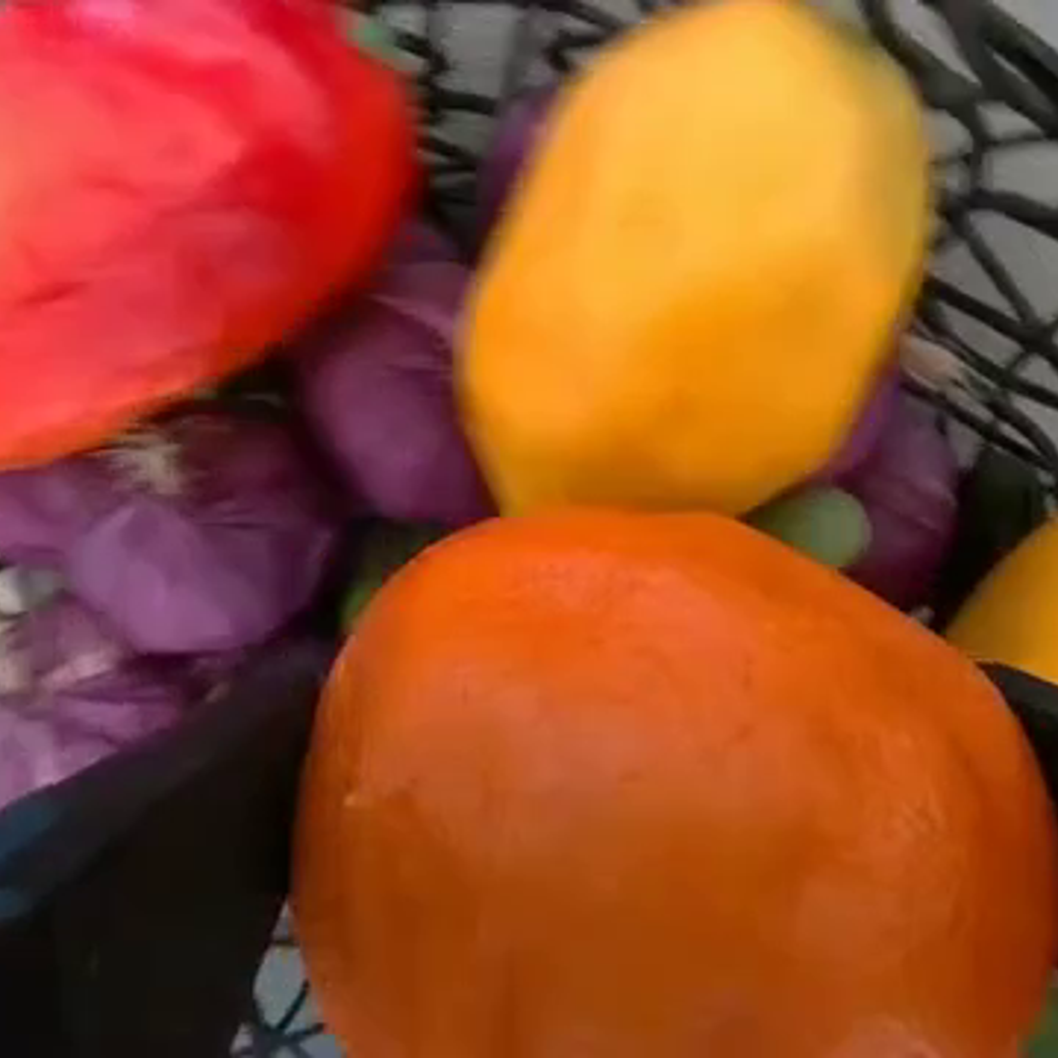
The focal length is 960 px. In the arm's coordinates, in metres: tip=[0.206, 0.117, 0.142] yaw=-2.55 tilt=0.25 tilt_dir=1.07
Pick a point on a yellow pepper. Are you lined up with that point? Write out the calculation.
Yellow pepper: pixel (692, 251)
Where the gripper would land: (653, 699)
Gap right in the picture ≈ -0.001 m
Gap up in the picture ≈ 0.045 m
Picture right, in the arm's axes = (cos(yaw), sin(yaw)) = (cos(-2.55), sin(-2.55)) = (-0.830, -0.558)
Picture up, in the arm's axes = (-sin(yaw), cos(yaw)) = (0.558, -0.830)
Move = gap right × picture right + gap up × picture up = -0.001 × (-0.830, -0.558) + 0.045 × (0.558, -0.830) = (0.026, -0.037) m
Goal = tip + move = (0.206, 0.117) + (0.026, -0.037) = (0.232, 0.080) m
Length of the move = √(0.026² + (-0.037)²) = 0.045 m
Lined up (within 0.02 m)? 0.045 ≥ 0.02, so no
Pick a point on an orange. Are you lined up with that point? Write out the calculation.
Orange: pixel (677, 780)
Where the gripper would land: (653, 699)
Gap right in the picture ≈ 0.005 m
Gap up in the picture ≈ 0.015 m (measured in the arm's xy plane; from this camera angle, the point appears below the landing spot)
Picture right, in the arm's axes = (cos(yaw), sin(yaw)) = (cos(-2.55), sin(-2.55)) = (-0.830, -0.558)
Picture up, in the arm's axes = (-sin(yaw), cos(yaw)) = (0.558, -0.830)
Move = gap right × picture right + gap up × picture up = 0.005 × (-0.830, -0.558) + 0.015 × (0.558, -0.830) = (0.004, -0.015) m
Goal = tip + move = (0.206, 0.117) + (0.004, -0.015) = (0.210, 0.102) m
Length of the move = √(0.004² + (-0.015)²) = 0.016 m
Lined up (within 0.02 m)? 0.016 < 0.02, so yes
